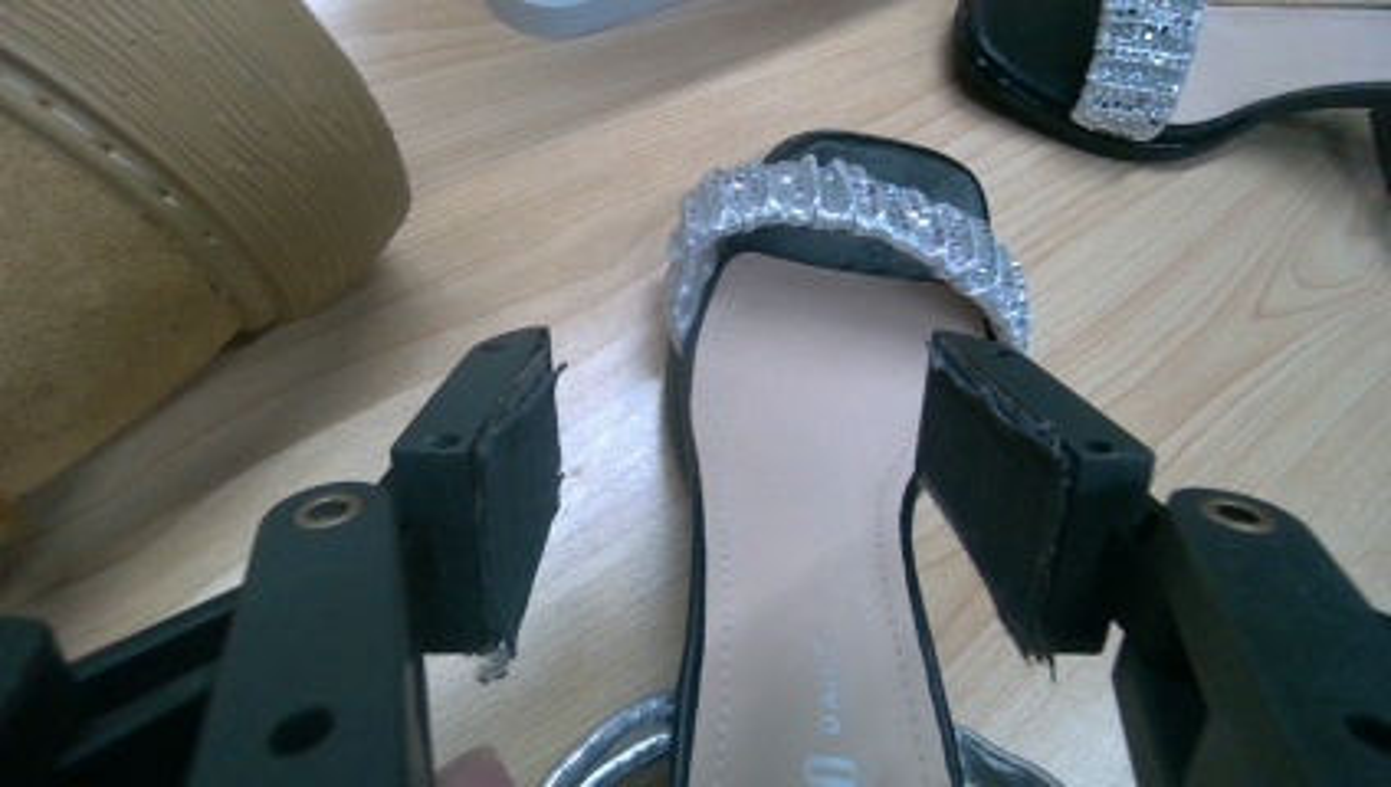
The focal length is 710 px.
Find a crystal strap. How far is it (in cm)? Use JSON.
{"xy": [1146, 31], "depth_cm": 23.4}
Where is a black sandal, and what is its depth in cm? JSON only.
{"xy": [1143, 77], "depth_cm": 23.8}
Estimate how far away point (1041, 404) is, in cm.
8.5
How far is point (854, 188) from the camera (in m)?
0.172
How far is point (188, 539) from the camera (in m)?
0.158
